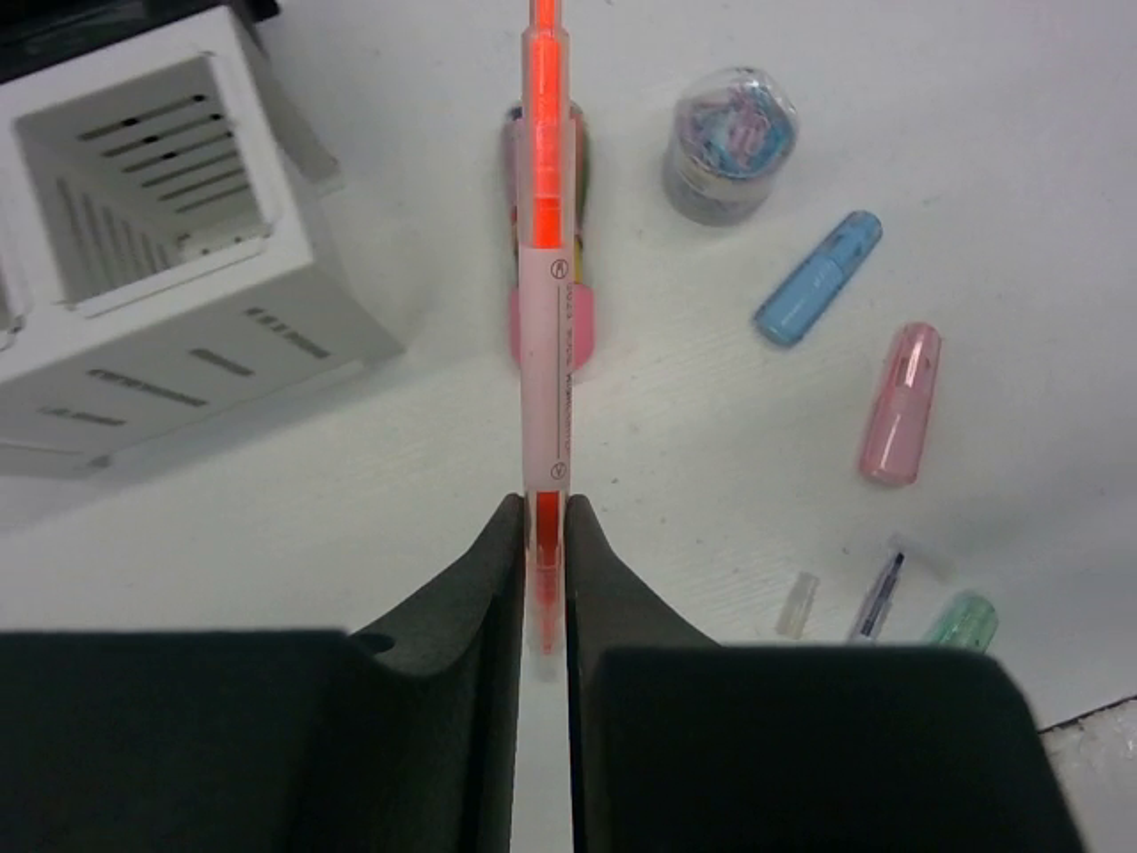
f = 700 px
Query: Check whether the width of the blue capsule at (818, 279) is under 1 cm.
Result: No.
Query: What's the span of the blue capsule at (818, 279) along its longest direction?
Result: Roughly 8.8 cm.
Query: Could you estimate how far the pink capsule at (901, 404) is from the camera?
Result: Close to 34.8 cm.
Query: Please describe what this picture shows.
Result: A dark two-fingered gripper holds a slender item above a pale surface on which a slotted white container and several small colourful objects are placed.
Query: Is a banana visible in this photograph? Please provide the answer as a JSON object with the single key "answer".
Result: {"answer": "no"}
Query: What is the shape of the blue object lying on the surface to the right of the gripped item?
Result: The blue object is shaped like an elongated cylinder with rounded ends.
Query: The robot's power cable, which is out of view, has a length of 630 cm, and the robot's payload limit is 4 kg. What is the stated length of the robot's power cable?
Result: The stated length of the power cable is 630 cm.
